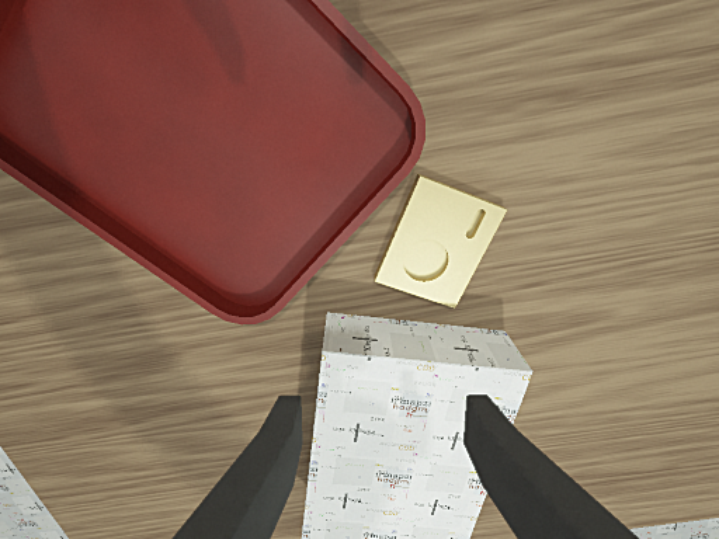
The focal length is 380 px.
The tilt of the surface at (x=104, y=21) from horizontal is 0 deg.
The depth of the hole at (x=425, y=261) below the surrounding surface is 0.5 cm.
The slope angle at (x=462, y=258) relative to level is 0 deg.
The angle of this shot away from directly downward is 23 deg.
